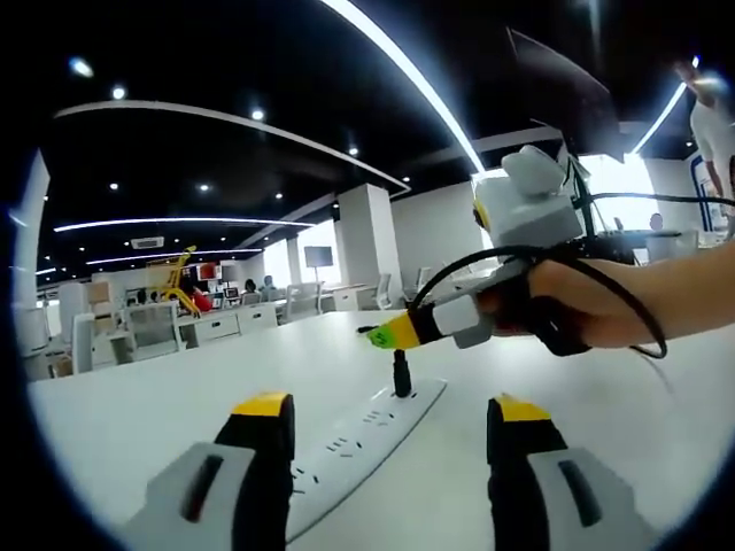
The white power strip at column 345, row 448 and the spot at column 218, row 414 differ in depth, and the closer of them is the white power strip at column 345, row 448.
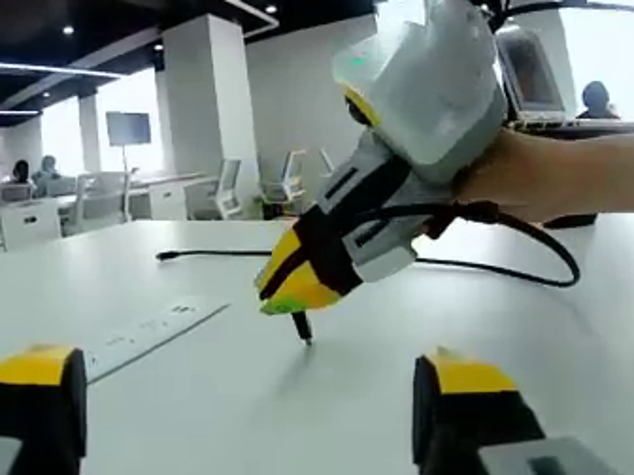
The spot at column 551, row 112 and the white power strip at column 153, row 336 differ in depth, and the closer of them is the white power strip at column 153, row 336.
